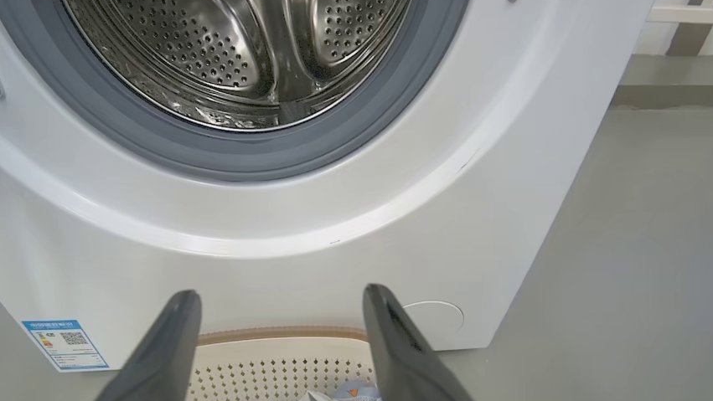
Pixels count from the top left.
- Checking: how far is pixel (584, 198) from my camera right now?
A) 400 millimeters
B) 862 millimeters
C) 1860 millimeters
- B
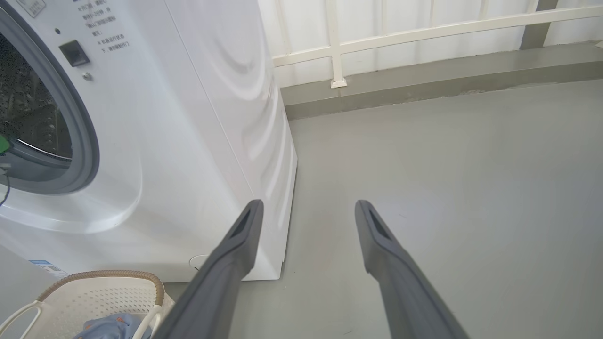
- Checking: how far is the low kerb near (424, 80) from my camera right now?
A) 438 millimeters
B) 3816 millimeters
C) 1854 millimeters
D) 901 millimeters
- D
